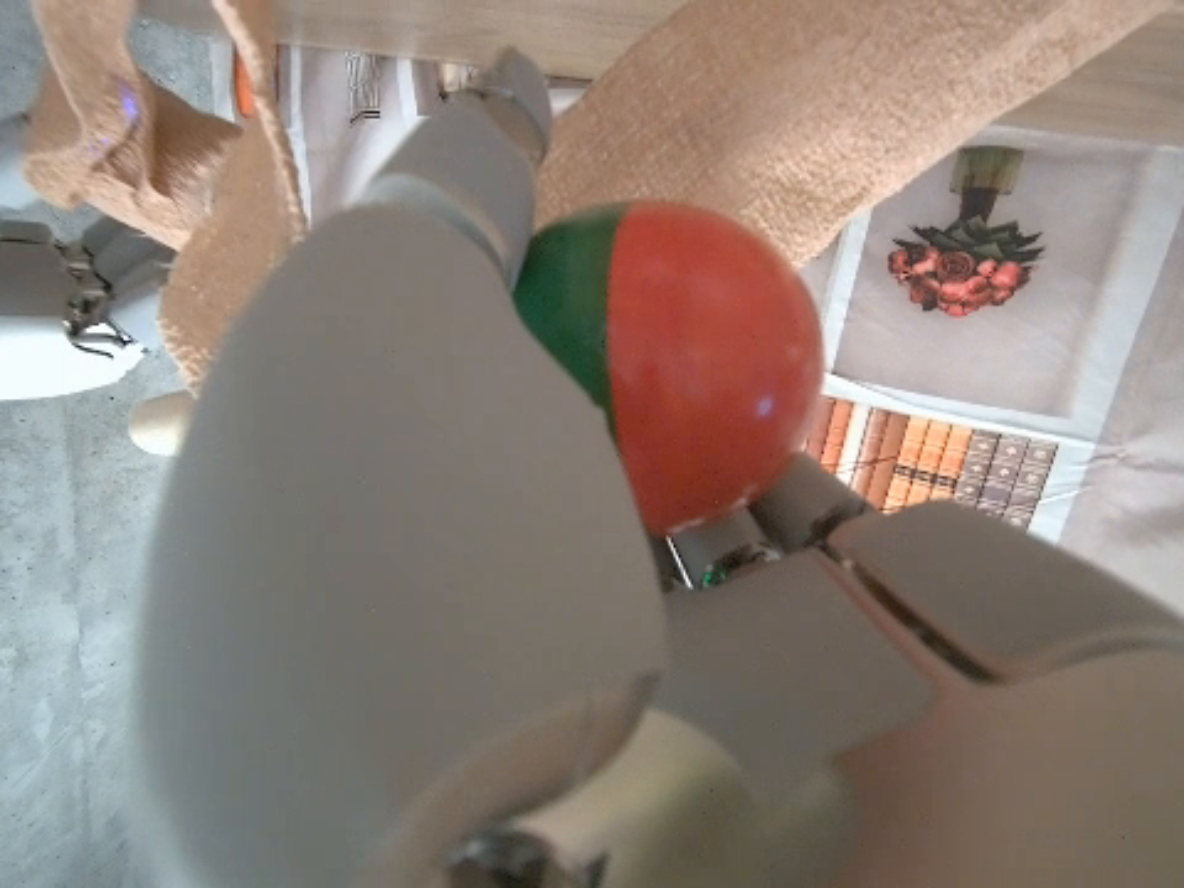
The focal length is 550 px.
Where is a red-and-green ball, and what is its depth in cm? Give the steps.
Pixel: (662, 297)
Edge pixels: (607, 209), (770, 482)
Apparent size = sqrt((770 - 607)**2 + (482 - 209)**2) = 318 px
True size ~ 5.3 cm
Depth = focal length * true size / apparent size = 550 * 5.3 / 318 = 9.2 cm
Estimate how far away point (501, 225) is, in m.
0.081
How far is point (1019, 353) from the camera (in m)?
0.418
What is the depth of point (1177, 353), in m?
0.379
